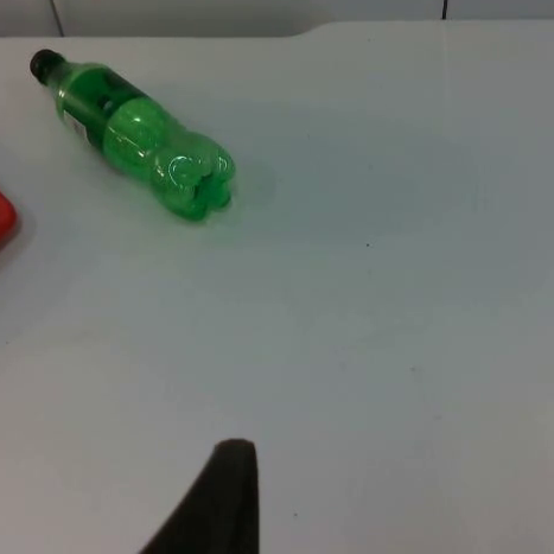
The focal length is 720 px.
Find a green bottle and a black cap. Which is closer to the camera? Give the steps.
Green bottle: pixel (186, 169), depth ≈ 52.2 cm
Black cap: pixel (44, 62), depth ≈ 63.5 cm
Depths: 52.2 < 63.5
Closer: green bottle
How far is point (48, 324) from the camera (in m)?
0.498
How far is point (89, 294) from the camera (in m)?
0.514
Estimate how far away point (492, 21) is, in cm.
71.5
